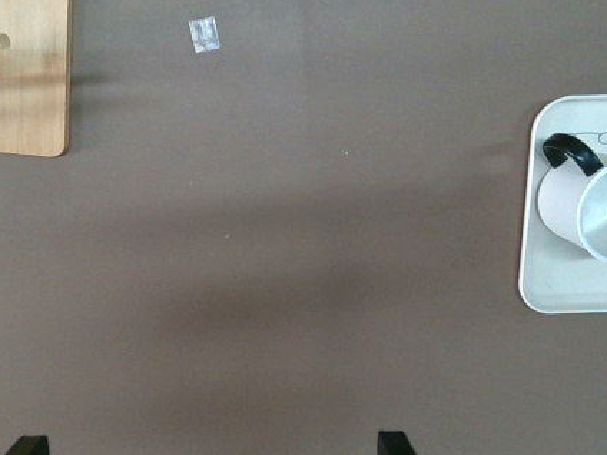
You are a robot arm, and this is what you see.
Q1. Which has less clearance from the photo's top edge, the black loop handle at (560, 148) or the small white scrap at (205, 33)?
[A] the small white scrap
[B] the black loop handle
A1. A

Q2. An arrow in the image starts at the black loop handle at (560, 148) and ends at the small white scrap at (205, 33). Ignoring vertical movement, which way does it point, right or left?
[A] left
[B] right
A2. A

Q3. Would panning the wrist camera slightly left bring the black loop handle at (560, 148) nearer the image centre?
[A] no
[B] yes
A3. A

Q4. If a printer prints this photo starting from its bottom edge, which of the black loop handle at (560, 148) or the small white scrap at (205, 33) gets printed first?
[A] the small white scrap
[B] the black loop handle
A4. B

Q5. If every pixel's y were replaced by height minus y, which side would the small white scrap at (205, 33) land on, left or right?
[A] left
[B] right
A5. A

